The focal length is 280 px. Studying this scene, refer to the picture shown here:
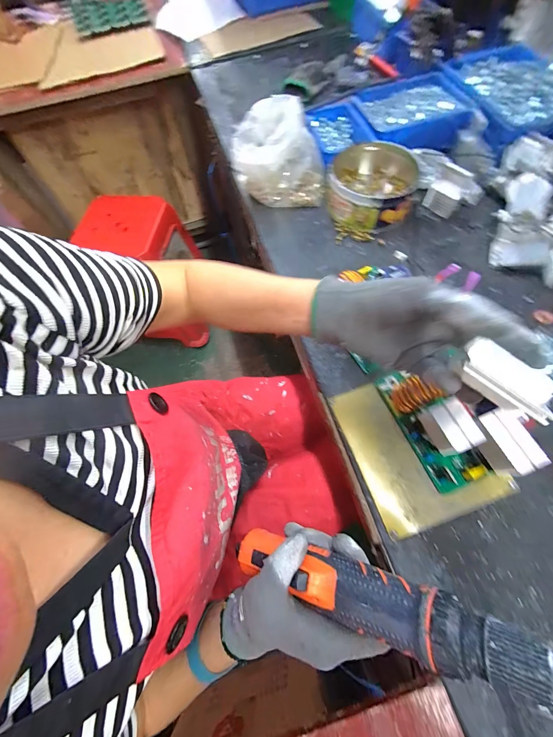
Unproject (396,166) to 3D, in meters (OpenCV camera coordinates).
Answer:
(0.220, -0.370, 0.511)

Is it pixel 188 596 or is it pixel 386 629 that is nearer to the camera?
pixel 386 629

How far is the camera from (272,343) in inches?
49.69

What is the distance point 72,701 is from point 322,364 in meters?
0.357

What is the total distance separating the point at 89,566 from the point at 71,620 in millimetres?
27

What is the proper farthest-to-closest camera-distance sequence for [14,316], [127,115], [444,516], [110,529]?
[127,115] → [444,516] → [110,529] → [14,316]

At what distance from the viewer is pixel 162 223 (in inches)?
41.75

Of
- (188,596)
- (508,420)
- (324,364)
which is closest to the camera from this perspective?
(188,596)

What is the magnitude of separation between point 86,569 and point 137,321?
0.644ft

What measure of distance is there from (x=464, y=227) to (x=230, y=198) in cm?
116.5

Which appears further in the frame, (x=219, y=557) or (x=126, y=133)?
(x=126, y=133)

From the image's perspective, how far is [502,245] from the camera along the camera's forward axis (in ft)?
1.459

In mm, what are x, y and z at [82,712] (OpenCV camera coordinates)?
(-113, 200, 162)

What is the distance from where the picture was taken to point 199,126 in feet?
3.466

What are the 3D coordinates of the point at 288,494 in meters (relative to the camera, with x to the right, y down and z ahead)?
(0.019, 0.199, 0.438)

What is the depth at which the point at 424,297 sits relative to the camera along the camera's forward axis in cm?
18.8

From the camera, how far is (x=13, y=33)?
1.092m

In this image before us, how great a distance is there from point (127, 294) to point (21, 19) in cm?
173.9

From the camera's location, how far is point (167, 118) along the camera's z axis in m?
1.043

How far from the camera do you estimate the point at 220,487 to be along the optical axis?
1.038 feet

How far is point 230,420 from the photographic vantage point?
0.491 metres

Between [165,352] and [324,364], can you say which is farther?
[165,352]

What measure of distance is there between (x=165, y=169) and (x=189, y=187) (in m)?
0.115
